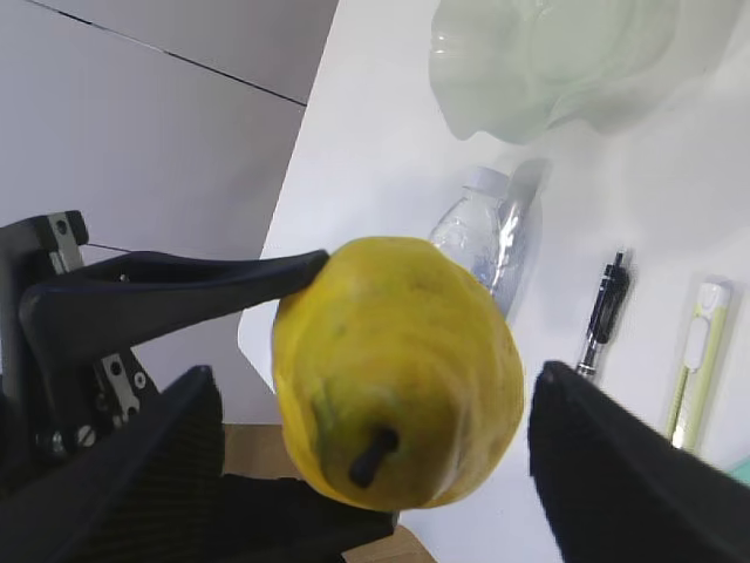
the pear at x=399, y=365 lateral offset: Right: 6mm
